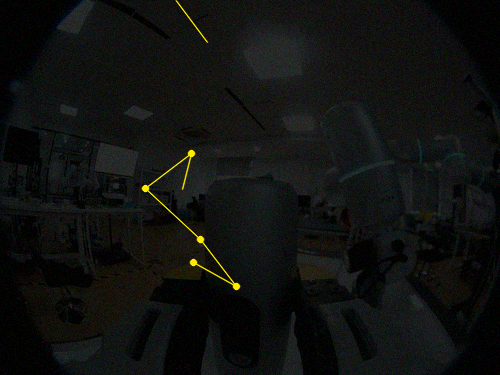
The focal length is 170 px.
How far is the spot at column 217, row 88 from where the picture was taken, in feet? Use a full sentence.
The spot at column 217, row 88 appears at a camera distance of 7.2 ft.

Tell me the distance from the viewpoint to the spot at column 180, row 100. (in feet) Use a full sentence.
The spot at column 180, row 100 lies at roughly 8.0 ft from the camera.

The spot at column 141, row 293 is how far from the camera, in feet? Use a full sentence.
The depth of the spot at column 141, row 293 is 3.6 ft.

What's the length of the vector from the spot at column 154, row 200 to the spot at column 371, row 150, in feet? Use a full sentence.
The spot at column 154, row 200 and the spot at column 371, row 150 sit about 16.0 ft from each other.

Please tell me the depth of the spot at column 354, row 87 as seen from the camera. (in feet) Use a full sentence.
The spot at column 354, row 87 is at a depth of 5.5 ft.

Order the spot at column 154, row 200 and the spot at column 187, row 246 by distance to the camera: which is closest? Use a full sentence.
Of the spot at column 154, row 200 and the spot at column 187, row 246, the lower depth value goes to the spot at column 187, row 246.

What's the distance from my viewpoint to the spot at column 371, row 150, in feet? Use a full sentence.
Along the camera's viewing axis, the spot at column 371, row 150 is 0.6 ft out.

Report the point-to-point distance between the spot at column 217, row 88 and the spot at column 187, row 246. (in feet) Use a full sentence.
The distance of the spot at column 217, row 88 from the spot at column 187, row 246 is about 9.0 ft.

